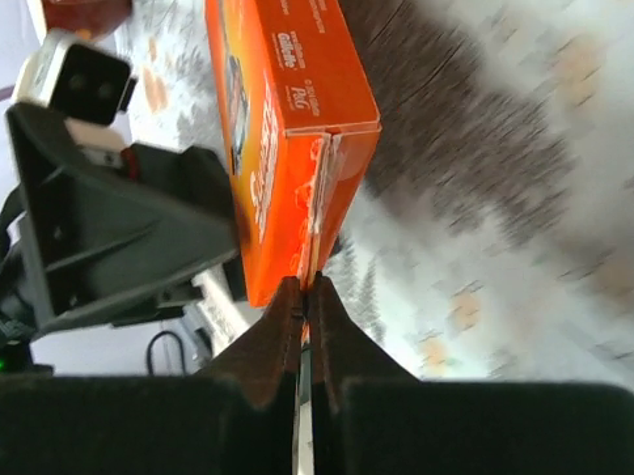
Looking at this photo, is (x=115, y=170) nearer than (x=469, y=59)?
No

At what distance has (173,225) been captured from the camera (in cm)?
19.1

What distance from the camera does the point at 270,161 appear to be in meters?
0.131

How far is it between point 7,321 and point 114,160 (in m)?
0.108

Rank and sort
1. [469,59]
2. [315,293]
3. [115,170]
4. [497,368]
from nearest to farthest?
[315,293] → [469,59] → [497,368] → [115,170]

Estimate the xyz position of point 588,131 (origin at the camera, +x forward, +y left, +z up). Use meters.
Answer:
(0.136, -0.073, 0.028)

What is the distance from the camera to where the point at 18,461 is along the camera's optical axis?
0.031 meters

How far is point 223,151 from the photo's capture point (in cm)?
37.3

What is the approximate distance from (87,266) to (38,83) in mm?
121

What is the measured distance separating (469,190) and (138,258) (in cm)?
12.5

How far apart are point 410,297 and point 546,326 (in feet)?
0.222

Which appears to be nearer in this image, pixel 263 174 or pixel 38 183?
pixel 263 174

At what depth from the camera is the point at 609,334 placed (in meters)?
0.148

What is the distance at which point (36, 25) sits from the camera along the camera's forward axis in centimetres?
54.9

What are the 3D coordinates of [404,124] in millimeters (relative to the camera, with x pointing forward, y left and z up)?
(198, -34, 44)

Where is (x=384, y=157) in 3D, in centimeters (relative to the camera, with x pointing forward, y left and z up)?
(21.4, -2.8, 3.3)

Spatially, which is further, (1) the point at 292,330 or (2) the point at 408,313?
(2) the point at 408,313

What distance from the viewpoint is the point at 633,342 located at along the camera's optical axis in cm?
14.3

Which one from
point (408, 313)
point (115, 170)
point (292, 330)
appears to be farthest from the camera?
point (115, 170)

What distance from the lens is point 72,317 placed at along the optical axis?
197 mm

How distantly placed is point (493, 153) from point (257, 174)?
0.251 ft

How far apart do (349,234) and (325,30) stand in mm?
135

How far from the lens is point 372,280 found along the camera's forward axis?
0.818ft
